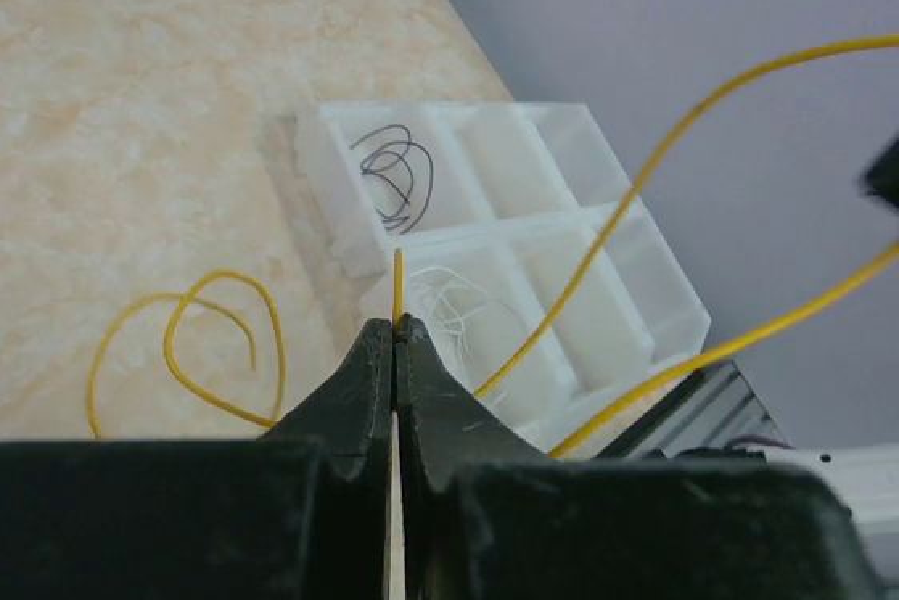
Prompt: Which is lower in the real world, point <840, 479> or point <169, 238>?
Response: Point <169, 238>

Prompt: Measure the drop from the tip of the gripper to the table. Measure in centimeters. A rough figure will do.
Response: Approximately 32 cm

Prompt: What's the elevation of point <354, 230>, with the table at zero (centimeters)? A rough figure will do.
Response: Approximately 4 cm

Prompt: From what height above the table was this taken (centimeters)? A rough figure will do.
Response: Approximately 44 cm

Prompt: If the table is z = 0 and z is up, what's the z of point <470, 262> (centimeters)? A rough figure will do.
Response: Approximately 6 cm

